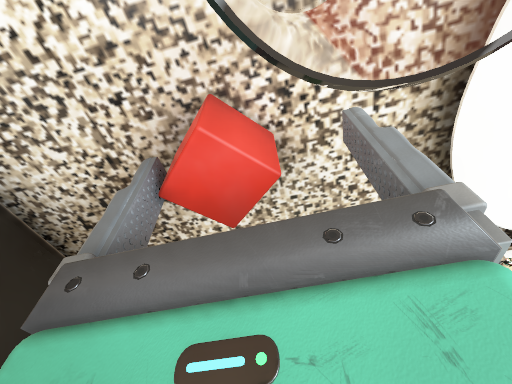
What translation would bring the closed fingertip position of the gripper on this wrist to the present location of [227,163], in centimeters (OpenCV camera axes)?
(-1.0, 1.2, -2.6)

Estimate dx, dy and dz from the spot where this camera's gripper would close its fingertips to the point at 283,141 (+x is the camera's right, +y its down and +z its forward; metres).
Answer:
(0.023, -0.009, 0.023)

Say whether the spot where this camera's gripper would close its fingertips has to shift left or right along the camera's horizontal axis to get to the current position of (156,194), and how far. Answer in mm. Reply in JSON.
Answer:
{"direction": "left", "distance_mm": 53}

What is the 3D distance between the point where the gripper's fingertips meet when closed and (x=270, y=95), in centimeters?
3.6

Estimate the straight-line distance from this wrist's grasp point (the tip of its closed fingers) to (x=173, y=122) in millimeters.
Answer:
55

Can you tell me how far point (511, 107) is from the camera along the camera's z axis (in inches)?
5.81

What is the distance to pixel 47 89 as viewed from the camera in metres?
0.147

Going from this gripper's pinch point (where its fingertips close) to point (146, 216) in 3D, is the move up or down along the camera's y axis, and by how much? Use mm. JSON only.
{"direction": "down", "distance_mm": 39}

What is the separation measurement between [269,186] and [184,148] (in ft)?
0.158

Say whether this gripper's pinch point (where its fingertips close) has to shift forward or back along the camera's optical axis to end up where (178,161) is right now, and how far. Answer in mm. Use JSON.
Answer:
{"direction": "back", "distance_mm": 27}

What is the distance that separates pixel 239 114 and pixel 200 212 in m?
0.065

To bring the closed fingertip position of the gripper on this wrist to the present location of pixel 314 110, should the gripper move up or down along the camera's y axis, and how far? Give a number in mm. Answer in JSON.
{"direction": "up", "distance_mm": 26}

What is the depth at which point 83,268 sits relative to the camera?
0.237 feet

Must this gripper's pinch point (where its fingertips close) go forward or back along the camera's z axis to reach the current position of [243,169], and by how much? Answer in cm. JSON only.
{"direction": "back", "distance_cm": 2.3}

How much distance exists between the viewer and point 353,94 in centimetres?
15.5

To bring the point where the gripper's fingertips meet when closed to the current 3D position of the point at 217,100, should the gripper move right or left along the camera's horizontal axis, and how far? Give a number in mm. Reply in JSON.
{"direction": "left", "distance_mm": 19}

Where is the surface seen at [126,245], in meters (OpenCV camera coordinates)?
(-0.055, 0.023, 0.106)

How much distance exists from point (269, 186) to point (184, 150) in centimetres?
4.8

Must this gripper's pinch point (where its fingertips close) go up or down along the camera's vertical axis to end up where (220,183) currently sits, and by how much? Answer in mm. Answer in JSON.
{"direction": "down", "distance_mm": 22}

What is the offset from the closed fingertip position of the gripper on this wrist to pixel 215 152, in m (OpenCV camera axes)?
(-0.016, 0.007, -0.030)
